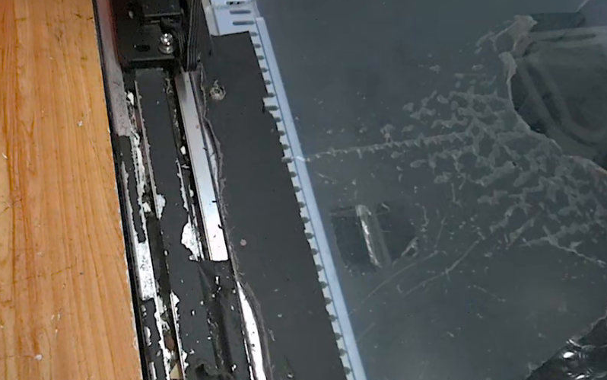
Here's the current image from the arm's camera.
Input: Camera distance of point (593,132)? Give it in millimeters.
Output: It's about 472 millimetres away.
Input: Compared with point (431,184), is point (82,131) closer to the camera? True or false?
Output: true
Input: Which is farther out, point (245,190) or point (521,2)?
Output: I'd go with point (521,2).
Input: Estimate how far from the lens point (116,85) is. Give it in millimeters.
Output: It's about 362 millimetres away.
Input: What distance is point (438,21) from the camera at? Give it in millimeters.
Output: Its depth is about 483 millimetres.
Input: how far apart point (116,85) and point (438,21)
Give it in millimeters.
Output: About 272 millimetres.
